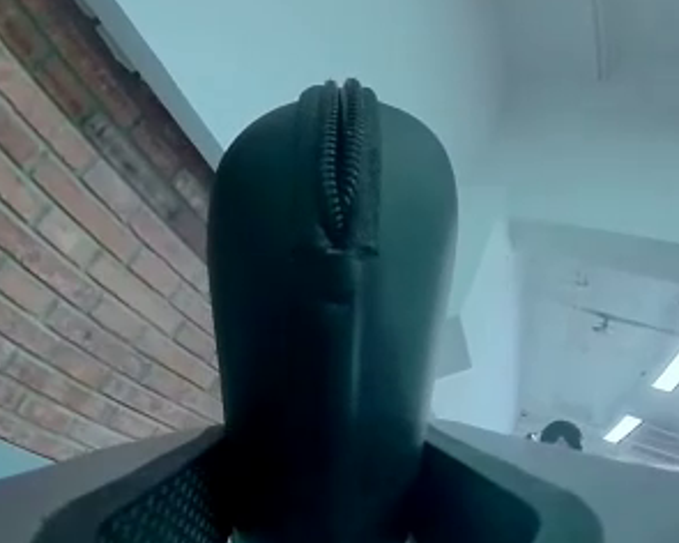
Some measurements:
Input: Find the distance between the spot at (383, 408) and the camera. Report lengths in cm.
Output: approx. 8.6 centimeters
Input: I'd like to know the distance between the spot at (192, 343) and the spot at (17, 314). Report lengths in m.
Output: approx. 0.370 meters
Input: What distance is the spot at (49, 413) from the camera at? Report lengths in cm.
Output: approx. 52.0 centimeters
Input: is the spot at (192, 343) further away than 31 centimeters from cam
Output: yes
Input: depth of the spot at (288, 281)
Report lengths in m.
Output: approx. 0.080 meters
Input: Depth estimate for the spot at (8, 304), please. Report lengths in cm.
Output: approx. 44.2 centimeters
